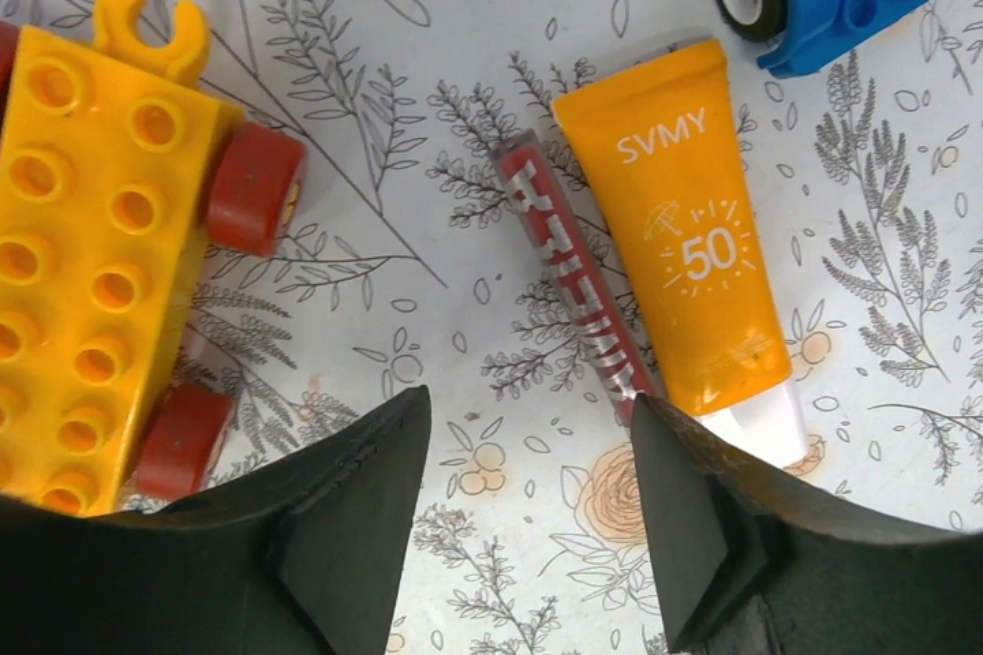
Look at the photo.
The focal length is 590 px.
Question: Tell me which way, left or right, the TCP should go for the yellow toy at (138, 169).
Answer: Left.

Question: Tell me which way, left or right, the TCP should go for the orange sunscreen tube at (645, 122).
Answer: Right.

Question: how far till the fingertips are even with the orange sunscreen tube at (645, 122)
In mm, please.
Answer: ~46 millimetres.

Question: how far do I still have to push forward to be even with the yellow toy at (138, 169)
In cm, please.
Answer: ~1.1 centimetres.

